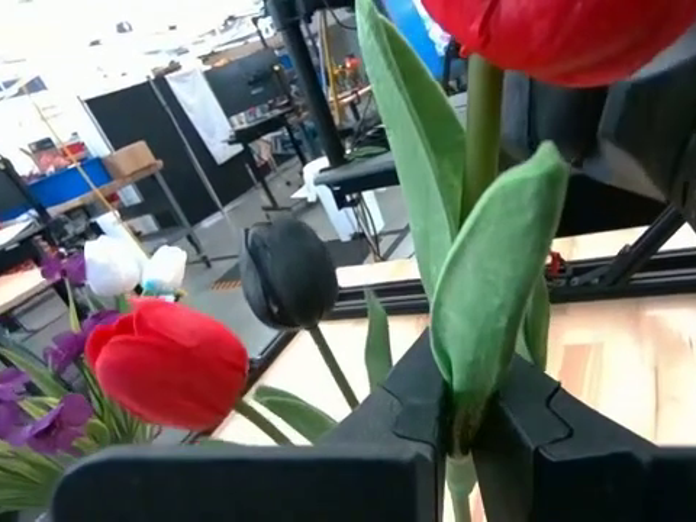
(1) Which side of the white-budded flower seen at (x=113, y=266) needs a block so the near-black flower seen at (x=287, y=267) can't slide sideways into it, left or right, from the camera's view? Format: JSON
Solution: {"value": "right"}
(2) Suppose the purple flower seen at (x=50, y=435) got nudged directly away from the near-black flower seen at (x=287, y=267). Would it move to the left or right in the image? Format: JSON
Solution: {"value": "left"}
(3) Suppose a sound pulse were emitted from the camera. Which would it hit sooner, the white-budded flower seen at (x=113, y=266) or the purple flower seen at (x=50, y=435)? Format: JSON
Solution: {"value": "the purple flower"}
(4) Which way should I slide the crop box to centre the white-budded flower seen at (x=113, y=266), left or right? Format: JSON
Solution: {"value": "left"}
